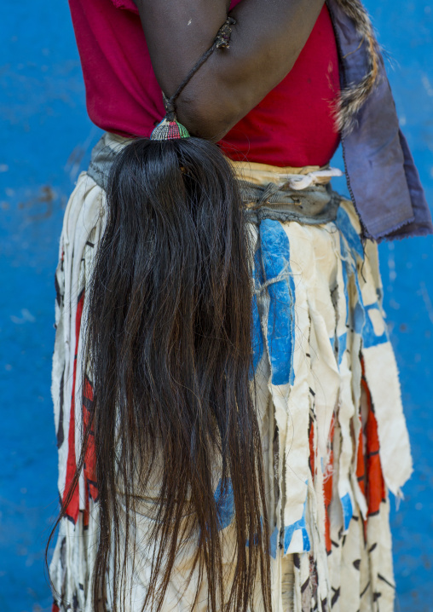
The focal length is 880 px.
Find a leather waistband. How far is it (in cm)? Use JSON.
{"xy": [255, 187], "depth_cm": 105.7}
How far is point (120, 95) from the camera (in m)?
1.049
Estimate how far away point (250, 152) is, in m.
1.049
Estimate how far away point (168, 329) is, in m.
0.916
